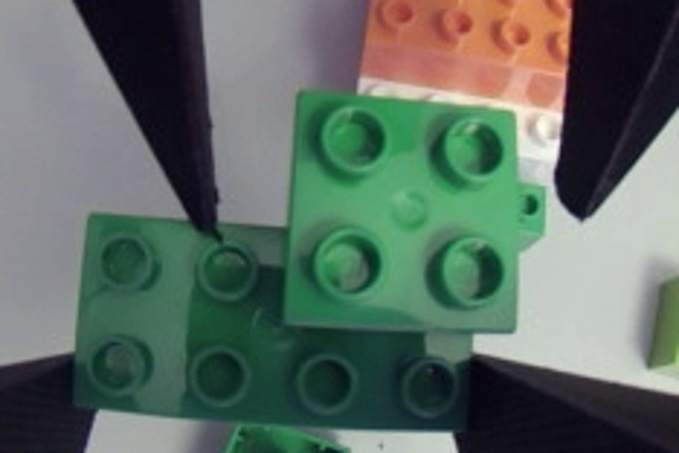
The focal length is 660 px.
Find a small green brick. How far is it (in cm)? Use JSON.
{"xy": [401, 187], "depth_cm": 9.5}
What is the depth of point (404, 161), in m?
0.096
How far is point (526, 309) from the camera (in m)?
0.199
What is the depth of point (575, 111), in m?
0.103
